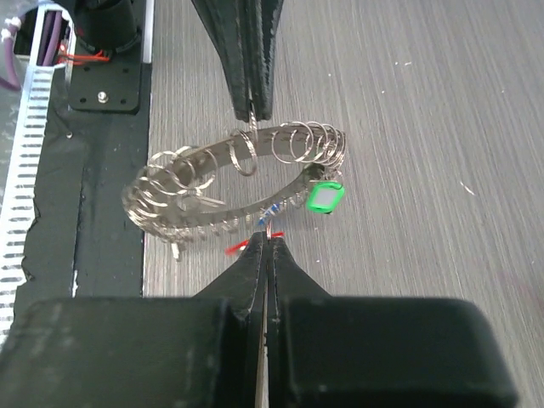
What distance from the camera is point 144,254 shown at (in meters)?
0.319

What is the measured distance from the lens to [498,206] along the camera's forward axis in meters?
0.399

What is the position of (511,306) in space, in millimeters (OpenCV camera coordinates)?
(261, 113, 361)

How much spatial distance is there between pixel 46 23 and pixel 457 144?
0.516 meters

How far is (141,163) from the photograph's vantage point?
1.136 feet

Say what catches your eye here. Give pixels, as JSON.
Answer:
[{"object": "keyring", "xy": [222, 185]}]

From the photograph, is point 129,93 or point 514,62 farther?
point 514,62

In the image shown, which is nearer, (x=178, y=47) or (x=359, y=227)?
(x=359, y=227)

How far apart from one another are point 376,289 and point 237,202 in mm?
169

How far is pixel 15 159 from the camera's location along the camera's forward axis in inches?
12.81

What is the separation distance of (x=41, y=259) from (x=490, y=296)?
0.455m

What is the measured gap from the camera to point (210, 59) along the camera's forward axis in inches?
15.72

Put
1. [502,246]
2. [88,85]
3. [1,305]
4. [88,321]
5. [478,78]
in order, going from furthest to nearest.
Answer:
[478,78]
[502,246]
[88,85]
[1,305]
[88,321]

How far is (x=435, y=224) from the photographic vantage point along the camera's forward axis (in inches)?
14.86

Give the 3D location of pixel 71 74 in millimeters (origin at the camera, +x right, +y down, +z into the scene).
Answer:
(-219, -140, 358)

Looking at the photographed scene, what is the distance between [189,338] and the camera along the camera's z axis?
0.032 meters

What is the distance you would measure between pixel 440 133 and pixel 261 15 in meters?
0.379

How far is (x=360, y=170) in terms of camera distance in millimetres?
383
